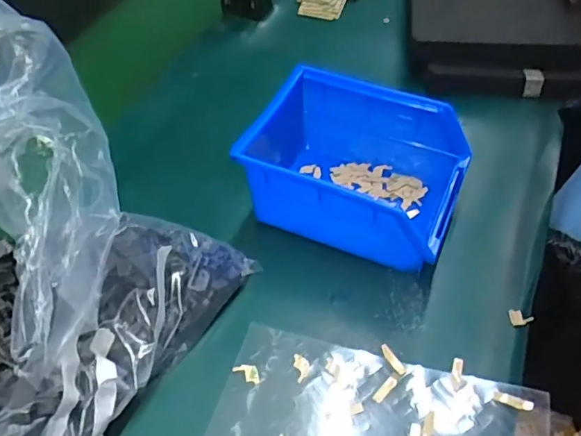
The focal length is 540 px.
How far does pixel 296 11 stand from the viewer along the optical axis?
0.563 m

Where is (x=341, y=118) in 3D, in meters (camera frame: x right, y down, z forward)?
(0.039, -0.075, 0.404)

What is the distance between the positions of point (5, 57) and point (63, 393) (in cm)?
15.5

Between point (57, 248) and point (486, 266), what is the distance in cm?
26.9

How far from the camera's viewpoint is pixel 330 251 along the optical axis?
375mm

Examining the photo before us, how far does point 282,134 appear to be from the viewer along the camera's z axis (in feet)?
1.317

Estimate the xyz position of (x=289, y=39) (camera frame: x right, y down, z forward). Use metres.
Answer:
(0.000, -0.180, 0.542)

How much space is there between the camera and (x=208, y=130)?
1.494 feet

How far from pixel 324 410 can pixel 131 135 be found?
273 mm

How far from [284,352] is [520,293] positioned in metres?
0.160

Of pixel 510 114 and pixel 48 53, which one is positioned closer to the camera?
pixel 48 53

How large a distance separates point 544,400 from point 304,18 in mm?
429

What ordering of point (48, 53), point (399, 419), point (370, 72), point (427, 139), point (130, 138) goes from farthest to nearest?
1. point (370, 72)
2. point (130, 138)
3. point (427, 139)
4. point (399, 419)
5. point (48, 53)

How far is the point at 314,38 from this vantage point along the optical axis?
1.781 ft

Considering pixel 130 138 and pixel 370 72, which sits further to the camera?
pixel 370 72

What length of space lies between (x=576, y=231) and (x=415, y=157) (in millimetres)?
347

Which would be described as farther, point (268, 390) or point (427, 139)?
point (427, 139)

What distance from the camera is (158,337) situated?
0.311 m

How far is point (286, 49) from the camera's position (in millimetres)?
535

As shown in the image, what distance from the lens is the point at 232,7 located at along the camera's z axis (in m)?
0.534

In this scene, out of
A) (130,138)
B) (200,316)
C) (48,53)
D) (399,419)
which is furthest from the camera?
(130,138)

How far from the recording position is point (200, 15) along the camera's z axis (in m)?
0.539

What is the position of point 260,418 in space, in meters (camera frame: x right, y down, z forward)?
(-0.017, 0.113, 0.304)
